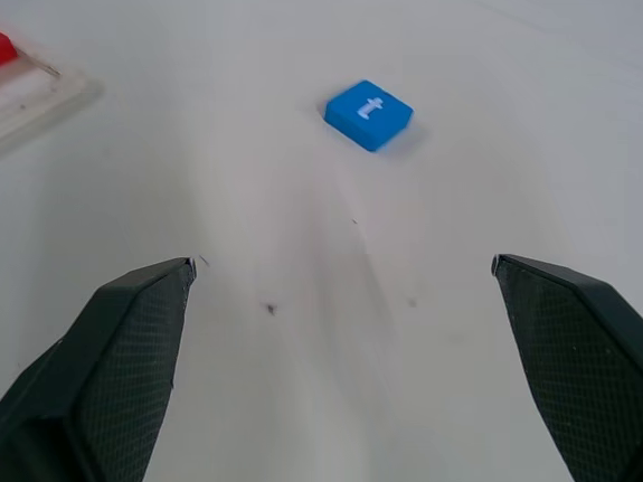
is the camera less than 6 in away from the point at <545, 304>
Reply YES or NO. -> YES
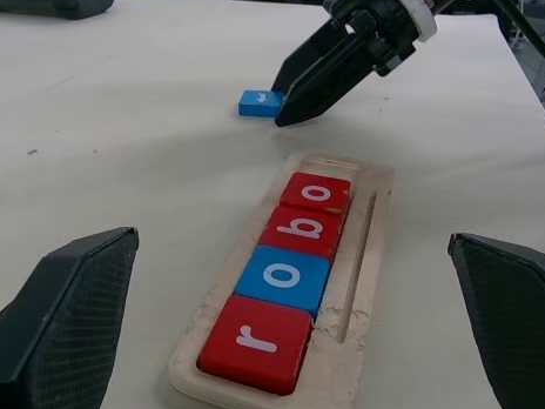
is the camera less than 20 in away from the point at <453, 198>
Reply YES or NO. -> YES
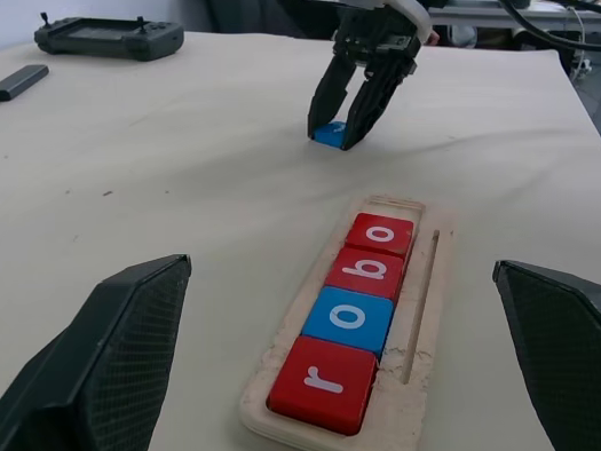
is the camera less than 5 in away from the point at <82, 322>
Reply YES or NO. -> YES
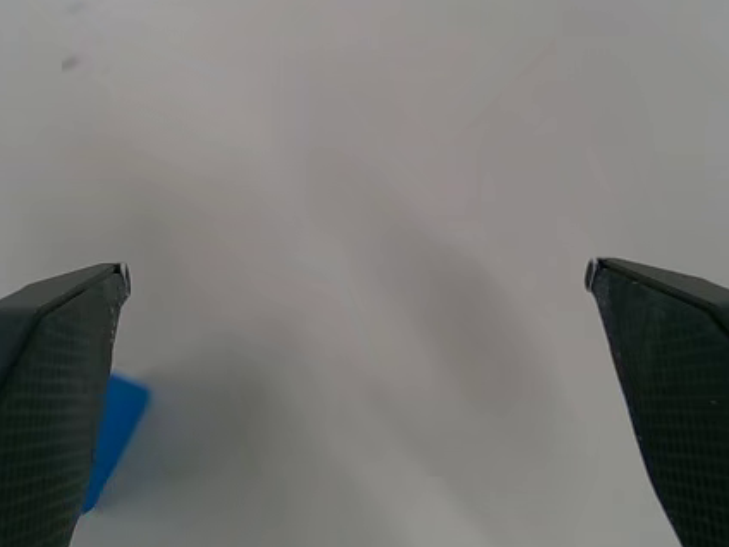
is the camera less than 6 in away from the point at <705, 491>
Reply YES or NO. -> YES
